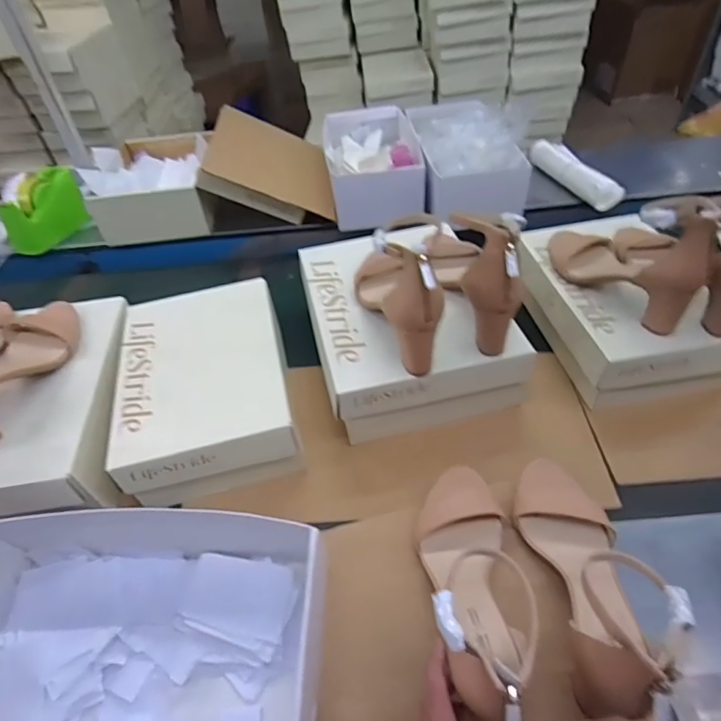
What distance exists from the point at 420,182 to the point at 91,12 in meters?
1.42

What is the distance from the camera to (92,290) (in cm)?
101.8

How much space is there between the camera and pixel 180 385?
0.61 m

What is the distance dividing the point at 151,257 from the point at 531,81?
56.99 inches

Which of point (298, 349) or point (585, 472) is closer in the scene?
point (585, 472)

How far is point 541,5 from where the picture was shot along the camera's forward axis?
5.066ft

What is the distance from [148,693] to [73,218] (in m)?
0.89

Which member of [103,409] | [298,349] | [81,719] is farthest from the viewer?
[298,349]

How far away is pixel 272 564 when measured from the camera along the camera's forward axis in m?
0.49

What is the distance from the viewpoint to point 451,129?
894 millimetres

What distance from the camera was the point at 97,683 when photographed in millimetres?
440

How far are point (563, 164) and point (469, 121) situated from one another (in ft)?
0.75

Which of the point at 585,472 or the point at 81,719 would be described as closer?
the point at 81,719

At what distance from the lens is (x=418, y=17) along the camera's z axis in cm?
188.5

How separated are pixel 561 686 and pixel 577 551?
117 millimetres

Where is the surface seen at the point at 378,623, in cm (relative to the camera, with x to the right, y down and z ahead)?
(1.7, 25.0, 46.5)

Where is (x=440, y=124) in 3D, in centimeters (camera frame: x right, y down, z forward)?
(15.1, -44.5, 92.0)

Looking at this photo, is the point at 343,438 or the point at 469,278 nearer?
the point at 469,278

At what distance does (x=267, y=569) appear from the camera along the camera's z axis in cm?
48.8

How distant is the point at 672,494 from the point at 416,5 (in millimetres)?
1952

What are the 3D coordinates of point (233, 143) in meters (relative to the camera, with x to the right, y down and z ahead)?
(-0.261, -0.444, 1.002)

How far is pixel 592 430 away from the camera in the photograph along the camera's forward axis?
0.63 metres

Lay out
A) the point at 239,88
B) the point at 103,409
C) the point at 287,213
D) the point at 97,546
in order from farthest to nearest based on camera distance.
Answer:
the point at 239,88
the point at 287,213
the point at 103,409
the point at 97,546
